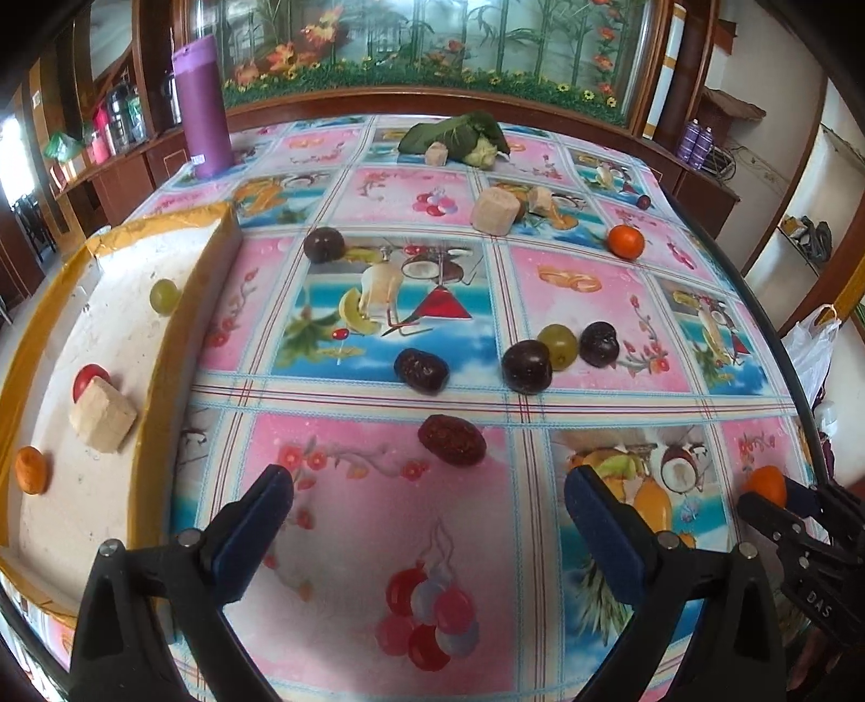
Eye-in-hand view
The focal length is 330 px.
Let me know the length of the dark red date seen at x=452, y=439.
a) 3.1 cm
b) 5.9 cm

a

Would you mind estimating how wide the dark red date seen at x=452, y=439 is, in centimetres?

2.0 cm.

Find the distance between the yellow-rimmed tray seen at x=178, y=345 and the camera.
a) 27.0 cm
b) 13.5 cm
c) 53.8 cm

b

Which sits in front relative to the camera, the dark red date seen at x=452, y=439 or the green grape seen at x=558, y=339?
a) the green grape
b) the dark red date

b

